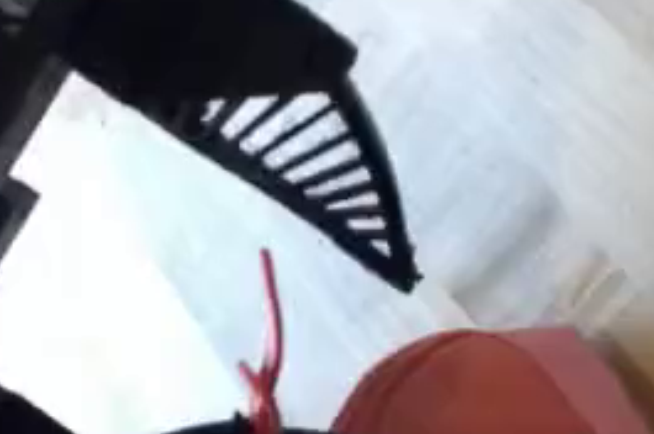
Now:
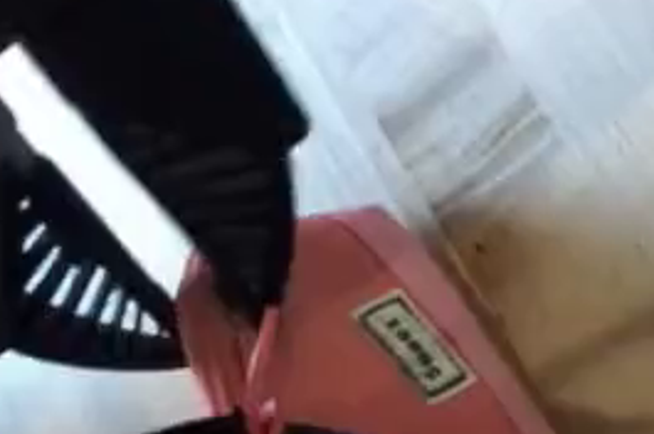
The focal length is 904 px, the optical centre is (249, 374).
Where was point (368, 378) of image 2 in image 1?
out of view
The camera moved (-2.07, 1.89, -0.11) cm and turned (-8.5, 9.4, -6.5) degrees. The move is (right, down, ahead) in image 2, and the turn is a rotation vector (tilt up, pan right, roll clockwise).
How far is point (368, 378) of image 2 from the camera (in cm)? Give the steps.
In image 1: out of view, so can't triangulate
Estimated depth ≈ 23.4 cm
